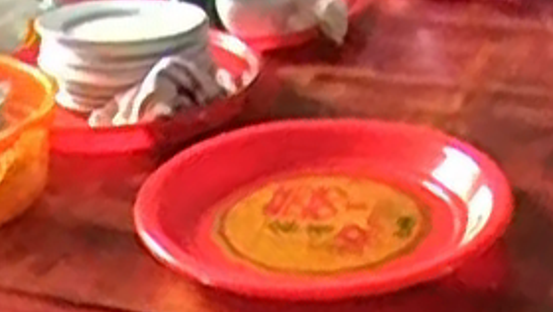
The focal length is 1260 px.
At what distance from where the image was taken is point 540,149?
0.988 m

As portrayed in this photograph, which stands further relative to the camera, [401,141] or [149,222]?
[401,141]

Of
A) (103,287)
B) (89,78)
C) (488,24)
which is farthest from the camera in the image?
(488,24)

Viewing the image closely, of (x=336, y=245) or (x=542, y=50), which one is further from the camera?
(x=542, y=50)

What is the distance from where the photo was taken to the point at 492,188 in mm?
889

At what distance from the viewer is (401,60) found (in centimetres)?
129.0

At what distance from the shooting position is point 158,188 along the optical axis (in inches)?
35.17

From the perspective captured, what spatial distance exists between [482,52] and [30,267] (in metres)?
0.517

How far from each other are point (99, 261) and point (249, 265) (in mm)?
125

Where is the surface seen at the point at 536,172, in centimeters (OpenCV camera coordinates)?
(20.5, 1.3, 99.2)

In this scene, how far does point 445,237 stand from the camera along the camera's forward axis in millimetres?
887

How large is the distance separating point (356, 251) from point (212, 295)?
107 millimetres

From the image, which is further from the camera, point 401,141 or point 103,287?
point 401,141

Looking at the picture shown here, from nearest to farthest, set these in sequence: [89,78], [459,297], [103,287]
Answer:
1. [459,297]
2. [103,287]
3. [89,78]

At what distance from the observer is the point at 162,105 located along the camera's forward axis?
3.387 feet

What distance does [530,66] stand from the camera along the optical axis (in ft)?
3.820

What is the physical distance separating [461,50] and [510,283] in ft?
1.565

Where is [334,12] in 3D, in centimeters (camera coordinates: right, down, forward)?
(5.4, -13.2, 117.9)

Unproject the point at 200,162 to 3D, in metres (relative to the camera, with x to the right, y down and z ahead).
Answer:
(-0.055, 0.005, 0.922)

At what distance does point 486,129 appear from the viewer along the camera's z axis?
1033mm

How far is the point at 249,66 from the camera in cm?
113.8

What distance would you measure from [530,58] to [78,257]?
481 millimetres

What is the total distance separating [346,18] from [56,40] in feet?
0.876
